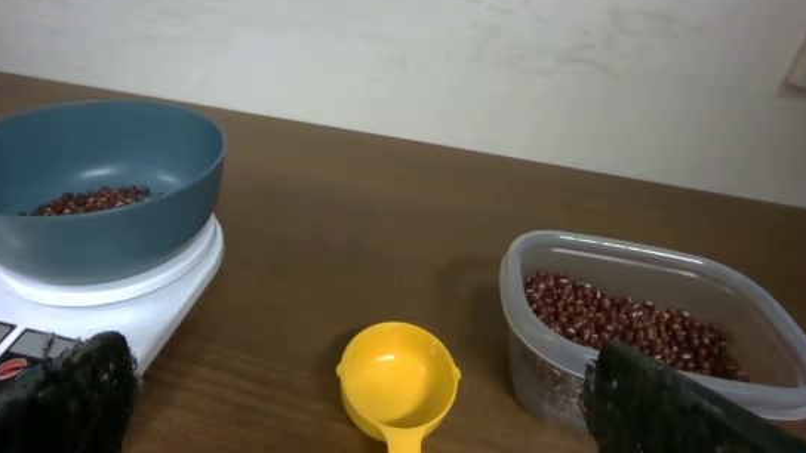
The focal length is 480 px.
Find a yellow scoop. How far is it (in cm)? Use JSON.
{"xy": [397, 372], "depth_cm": 29.8}
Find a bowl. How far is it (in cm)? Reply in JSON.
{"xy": [85, 147], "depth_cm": 37.1}
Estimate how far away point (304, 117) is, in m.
0.645
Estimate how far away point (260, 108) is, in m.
0.653
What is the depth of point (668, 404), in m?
0.072
